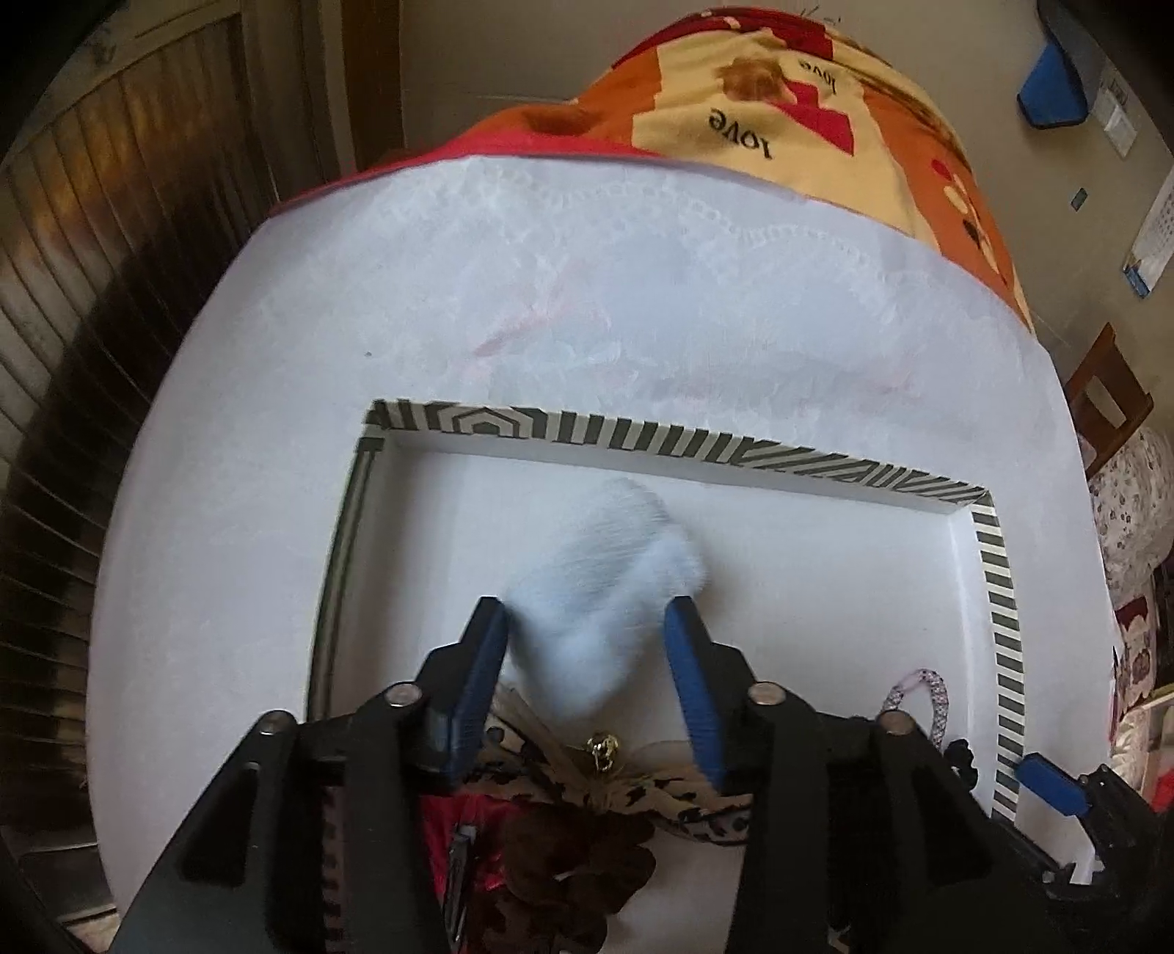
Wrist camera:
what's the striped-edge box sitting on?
it's sitting on a table or stand covered with a white cloth.
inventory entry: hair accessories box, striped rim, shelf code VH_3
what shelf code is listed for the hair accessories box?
VH_3
Before I go further, how long is the fluffy white scrunchie at column 610, row 573?
Looks like 2.9 inches.
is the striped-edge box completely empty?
no, there are several things in it.
Camera distance of the fluffy white scrunchie at column 610, row 573?
Its depth is about 5.3 inches.
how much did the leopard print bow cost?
can't tell from the photo
